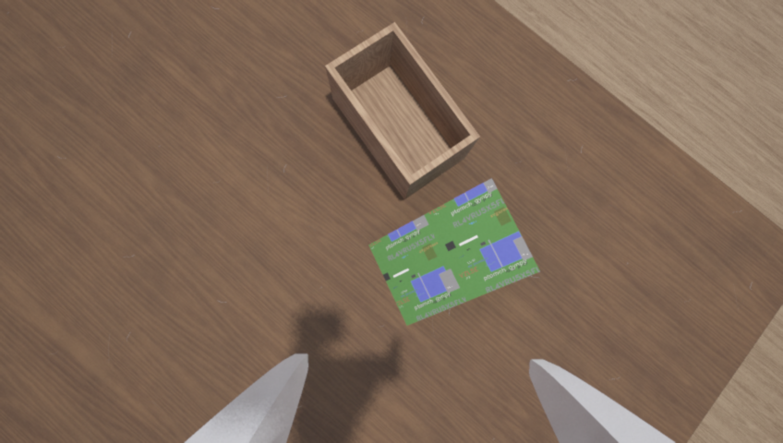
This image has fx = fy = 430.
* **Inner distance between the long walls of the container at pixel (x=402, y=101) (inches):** 3.0
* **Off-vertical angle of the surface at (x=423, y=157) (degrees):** 90
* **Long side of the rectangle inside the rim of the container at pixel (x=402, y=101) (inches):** 5.5
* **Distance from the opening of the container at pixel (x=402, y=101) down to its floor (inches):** 3.0
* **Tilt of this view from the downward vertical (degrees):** 8
